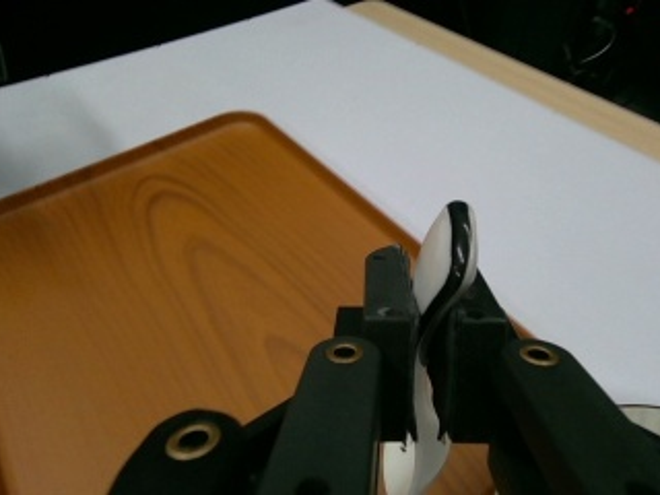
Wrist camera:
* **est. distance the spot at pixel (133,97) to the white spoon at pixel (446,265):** 19.6 inches
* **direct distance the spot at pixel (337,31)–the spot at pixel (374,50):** 2.8 inches
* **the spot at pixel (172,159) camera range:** 16.1 inches
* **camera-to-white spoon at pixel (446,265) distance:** 3.1 inches
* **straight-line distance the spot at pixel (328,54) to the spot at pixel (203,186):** 10.2 inches
